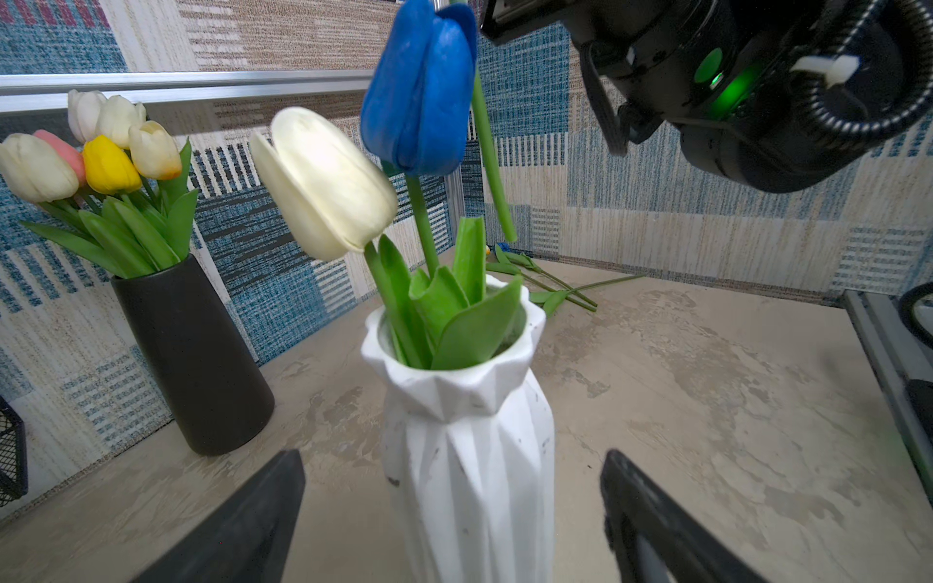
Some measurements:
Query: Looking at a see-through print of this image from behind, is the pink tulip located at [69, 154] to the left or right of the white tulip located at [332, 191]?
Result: right
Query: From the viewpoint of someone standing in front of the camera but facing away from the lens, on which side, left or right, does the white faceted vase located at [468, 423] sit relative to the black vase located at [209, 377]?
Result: right
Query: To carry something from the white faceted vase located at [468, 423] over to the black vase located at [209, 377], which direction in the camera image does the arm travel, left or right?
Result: left
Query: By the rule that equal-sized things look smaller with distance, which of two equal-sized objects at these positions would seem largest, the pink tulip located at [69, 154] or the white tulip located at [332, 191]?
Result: the white tulip
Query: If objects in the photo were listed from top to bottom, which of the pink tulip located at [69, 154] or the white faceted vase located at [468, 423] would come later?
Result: the white faceted vase
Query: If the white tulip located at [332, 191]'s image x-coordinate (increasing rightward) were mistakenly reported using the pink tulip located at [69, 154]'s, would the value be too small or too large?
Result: too small
